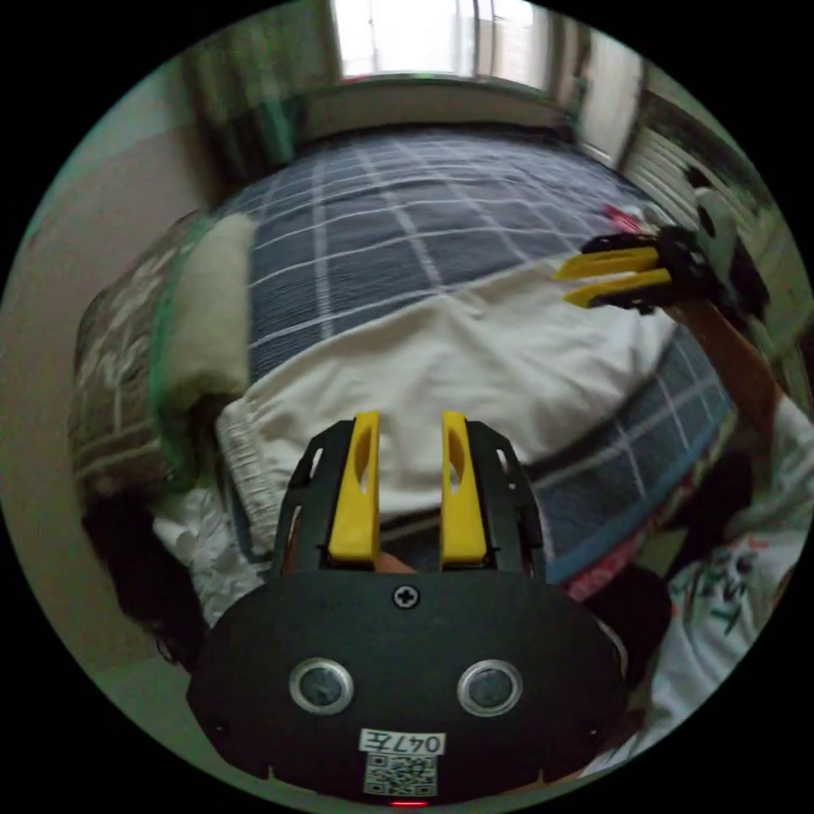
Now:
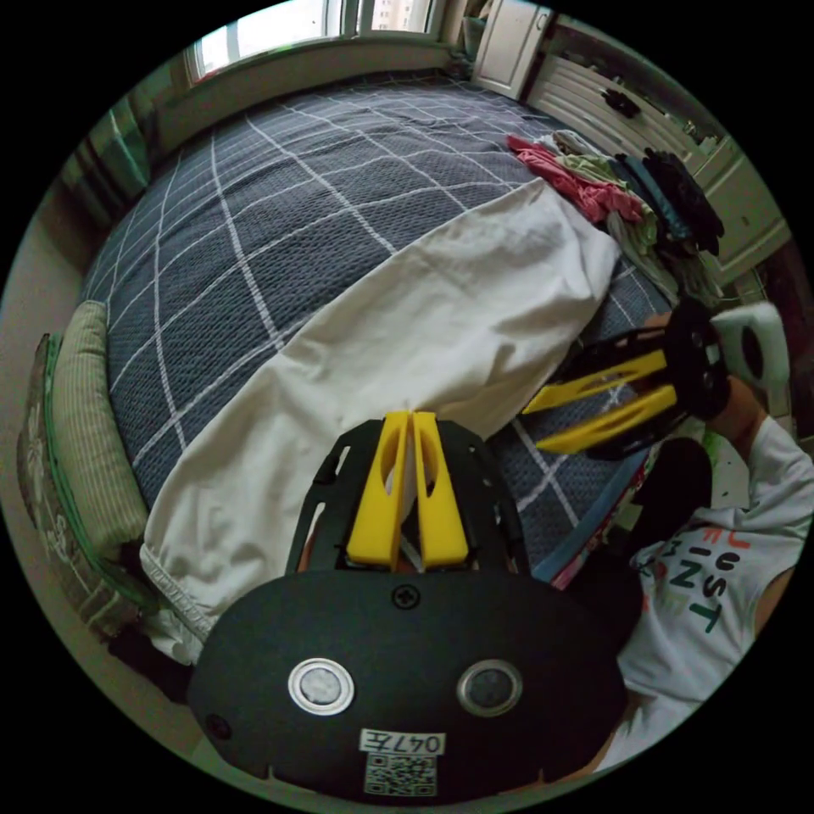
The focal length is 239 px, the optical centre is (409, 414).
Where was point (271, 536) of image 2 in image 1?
[403, 421]
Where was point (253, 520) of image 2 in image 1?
[389, 404]
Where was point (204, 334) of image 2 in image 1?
[371, 271]
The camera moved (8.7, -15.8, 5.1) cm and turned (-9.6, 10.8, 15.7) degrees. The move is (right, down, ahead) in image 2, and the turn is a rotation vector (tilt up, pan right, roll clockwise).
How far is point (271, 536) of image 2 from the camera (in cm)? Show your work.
Match in image 1: (403, 421)
Lens distortion: too large to triangulate
Depth ≈ 21.2 cm
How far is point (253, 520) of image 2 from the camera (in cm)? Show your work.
Match in image 1: (389, 404)
Lens distortion: too large to triangulate
Depth ≈ 21.4 cm
